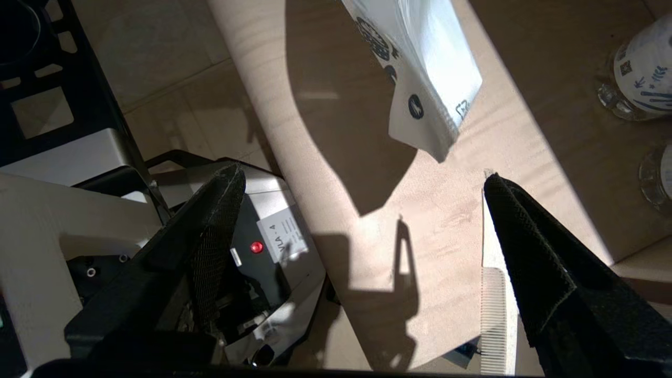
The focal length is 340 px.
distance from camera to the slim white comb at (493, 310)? Approximately 9.4 in.
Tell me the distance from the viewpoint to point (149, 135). Roughly 44.5 in from the viewpoint.
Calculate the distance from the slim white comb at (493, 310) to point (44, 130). About 21.1 in, straight-line.
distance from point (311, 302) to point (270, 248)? About 6.2 in, straight-line.
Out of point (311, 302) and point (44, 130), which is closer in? Looks like point (44, 130).
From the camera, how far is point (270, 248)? I'd estimate 31.2 in.
